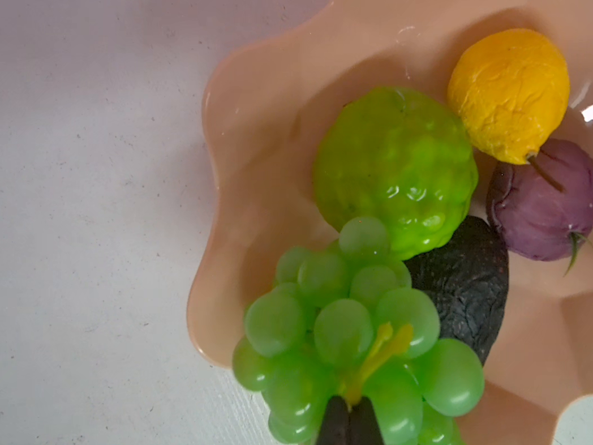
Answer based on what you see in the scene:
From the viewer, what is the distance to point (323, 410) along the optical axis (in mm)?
114

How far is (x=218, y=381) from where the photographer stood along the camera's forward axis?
0.248 metres

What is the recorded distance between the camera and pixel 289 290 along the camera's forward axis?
13.4 cm

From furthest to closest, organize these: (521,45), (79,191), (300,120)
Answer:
(79,191) > (300,120) > (521,45)

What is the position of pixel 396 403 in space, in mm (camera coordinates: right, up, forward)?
(29, -47, 105)

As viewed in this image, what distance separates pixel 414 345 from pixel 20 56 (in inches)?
9.09

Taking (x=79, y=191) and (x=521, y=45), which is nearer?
(x=521, y=45)

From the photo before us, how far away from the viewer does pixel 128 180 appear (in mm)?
223

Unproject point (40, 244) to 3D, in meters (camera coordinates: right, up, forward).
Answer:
(-0.138, -0.011, 0.230)

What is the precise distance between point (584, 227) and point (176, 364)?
0.234 meters

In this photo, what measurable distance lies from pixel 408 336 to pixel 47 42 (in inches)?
8.72

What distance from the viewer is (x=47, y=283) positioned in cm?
23.5

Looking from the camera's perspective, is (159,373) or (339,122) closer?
(339,122)

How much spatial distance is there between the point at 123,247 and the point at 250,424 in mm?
130

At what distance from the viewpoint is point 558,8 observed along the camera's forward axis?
157 millimetres

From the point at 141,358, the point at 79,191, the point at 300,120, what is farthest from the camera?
the point at 141,358

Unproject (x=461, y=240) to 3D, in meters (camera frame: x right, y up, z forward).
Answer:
(0.082, -0.008, 0.180)

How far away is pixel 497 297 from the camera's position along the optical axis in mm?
176

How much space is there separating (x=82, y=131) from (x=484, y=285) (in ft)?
0.724

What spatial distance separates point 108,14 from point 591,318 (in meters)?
0.303

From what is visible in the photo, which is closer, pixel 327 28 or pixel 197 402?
pixel 327 28

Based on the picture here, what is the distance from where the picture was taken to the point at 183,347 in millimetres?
243

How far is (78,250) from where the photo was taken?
231 millimetres
